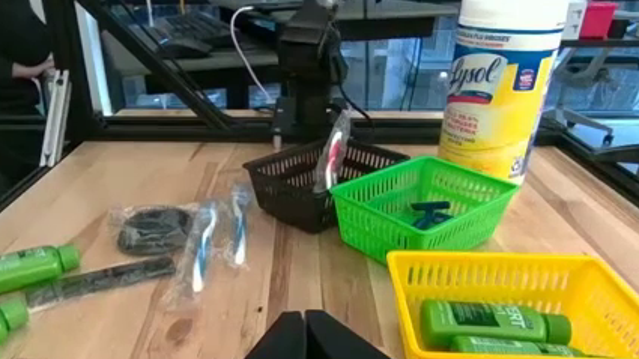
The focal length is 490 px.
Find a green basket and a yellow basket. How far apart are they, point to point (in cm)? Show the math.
Green basket: pixel (382, 185), depth ≈ 50.1 cm
Yellow basket: pixel (570, 286), depth ≈ 35.7 cm
Difference across the image ≈ 13.9 cm
Depth difference = 50.1 - 35.7 = 14.4 cm
Distance = √(difference across the image² + depth difference²) = √(13.9² + 14.4²) = 20.0 cm
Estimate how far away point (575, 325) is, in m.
0.353
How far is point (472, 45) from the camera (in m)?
0.532
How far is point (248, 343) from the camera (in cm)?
36.5
